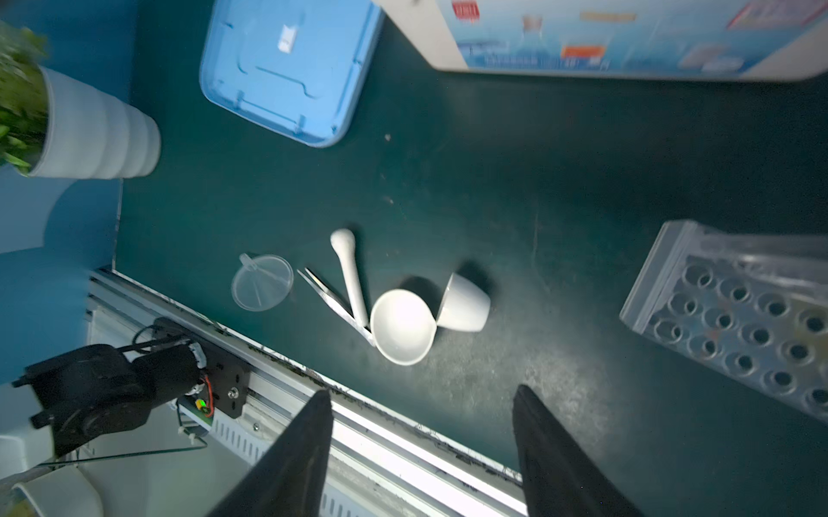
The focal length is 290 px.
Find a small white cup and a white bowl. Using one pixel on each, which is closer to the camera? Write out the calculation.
Small white cup: at (464, 306), depth ~ 24.0 cm
White bowl: at (403, 325), depth ~ 28.3 cm
Compare the depths: 24.0 < 28.3
Closer: small white cup
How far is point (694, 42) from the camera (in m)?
0.165
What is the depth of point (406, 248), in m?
0.297
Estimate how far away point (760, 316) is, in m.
0.175
